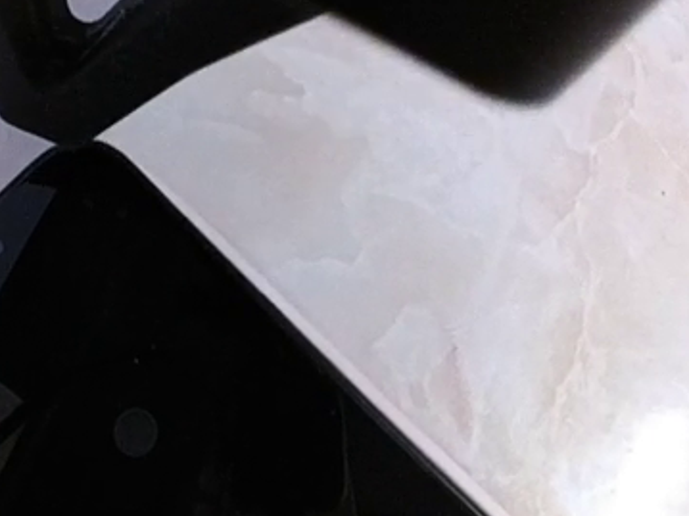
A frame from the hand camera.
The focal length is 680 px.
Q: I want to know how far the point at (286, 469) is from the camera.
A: 10.7 centimetres.
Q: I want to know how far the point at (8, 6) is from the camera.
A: 7.5 centimetres.
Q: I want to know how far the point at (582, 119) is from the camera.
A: 14.5 centimetres.
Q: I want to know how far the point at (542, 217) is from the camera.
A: 13.7 centimetres.
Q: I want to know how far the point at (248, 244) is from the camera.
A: 13.0 centimetres.
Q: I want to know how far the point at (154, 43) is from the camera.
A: 7.2 centimetres.
